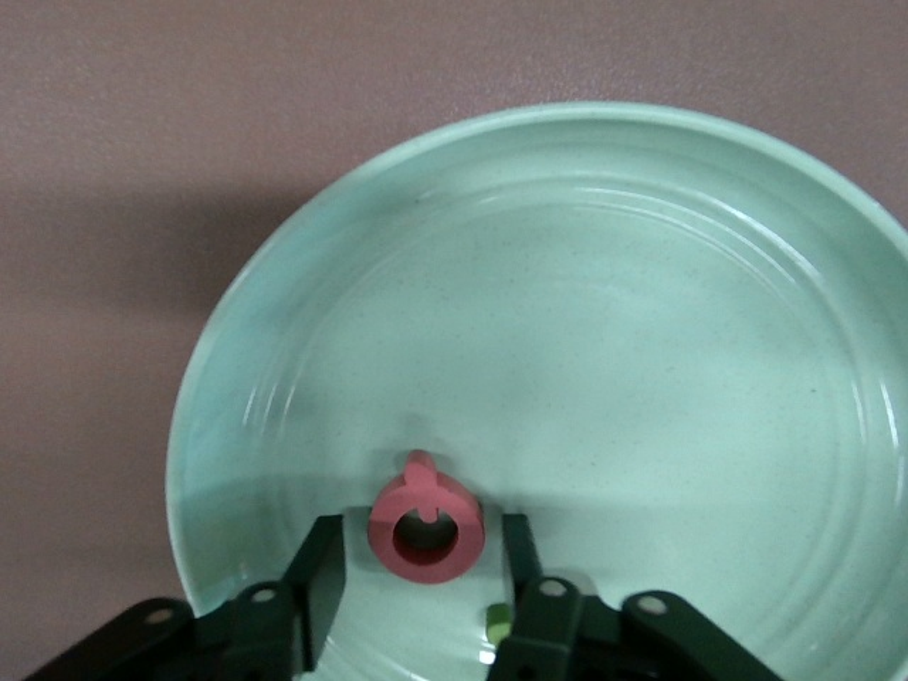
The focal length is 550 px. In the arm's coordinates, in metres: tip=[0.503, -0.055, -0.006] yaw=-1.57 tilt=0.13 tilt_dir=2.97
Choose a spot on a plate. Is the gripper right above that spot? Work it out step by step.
Plate: at (629, 311)
Spot straight below the gripper: (421, 542)
Error right in the image ≈ 0.056 m
Error up in the image ≈ 0.070 m
Image right, in the arm's axes = (cos(yaw), sin(yaw)) = (cos(-1.57), sin(-1.57)) = (0.001, -1.000)
Image up, in the arm's axes = (-sin(yaw), cos(yaw)) = (1.000, 0.001)
Move = error right * image right + error up * image up = 0.056 * (0.001, -1.000) + 0.070 * (1.000, 0.001) = (0.070, -0.056) m
Target = tip + move = (0.503, -0.055) + (0.070, -0.056) = (0.573, -0.111) m
Distance to move = sqrt(0.070^2 + (-0.056)^2) = 0.090 m
Lined up (within 0.02 m)? 0.090 >= 0.02, so no
